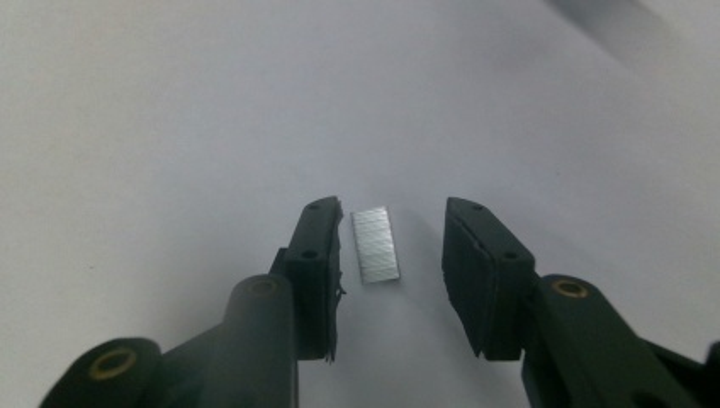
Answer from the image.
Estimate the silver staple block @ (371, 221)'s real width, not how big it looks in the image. roughly 0.012m
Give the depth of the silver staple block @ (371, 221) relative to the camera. roughly 0.126m
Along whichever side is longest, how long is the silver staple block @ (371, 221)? roughly 0.023m
